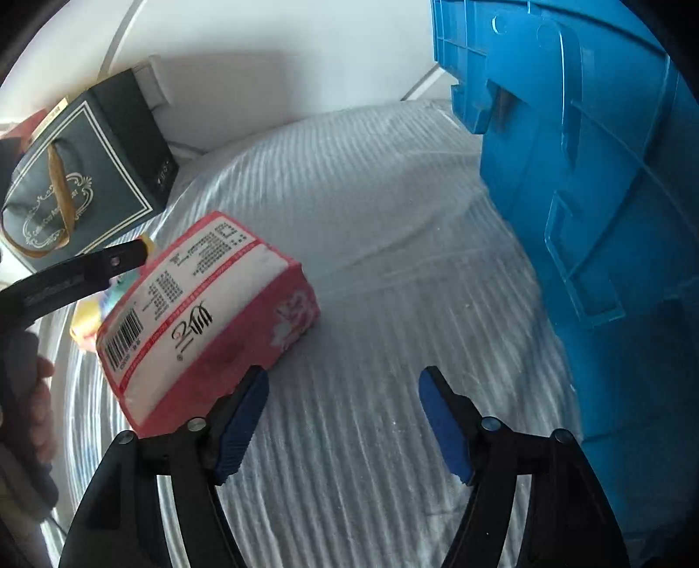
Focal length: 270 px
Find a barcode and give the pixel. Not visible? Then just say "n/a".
(124,340)
